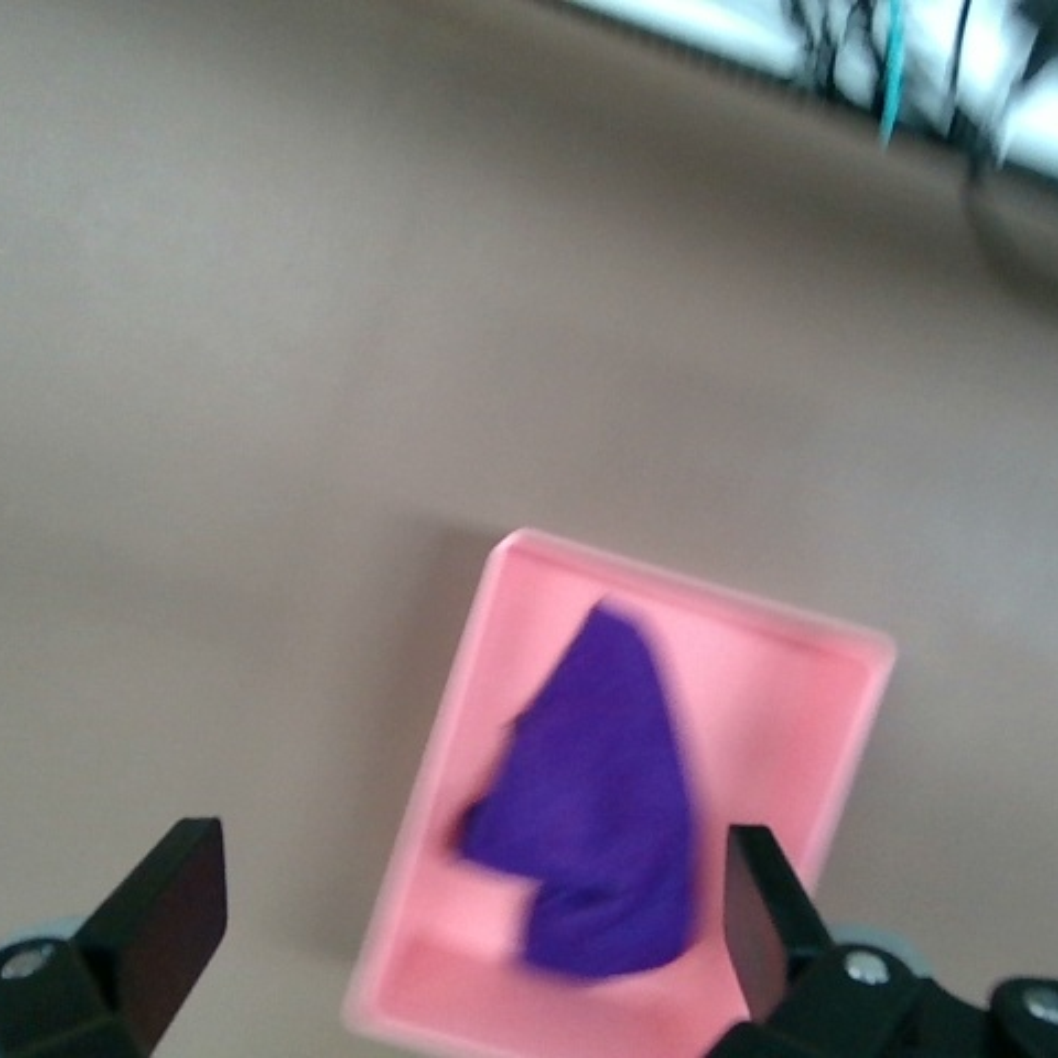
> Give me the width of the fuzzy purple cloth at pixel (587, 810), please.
I'd put it at 15.2 cm.
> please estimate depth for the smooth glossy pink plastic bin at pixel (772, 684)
It's roughly 60.0 cm from the lens.
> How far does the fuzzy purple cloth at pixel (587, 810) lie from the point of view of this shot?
Approximately 56.8 cm.
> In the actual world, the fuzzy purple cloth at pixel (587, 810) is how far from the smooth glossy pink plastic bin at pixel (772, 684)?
It comes to 15.7 cm.
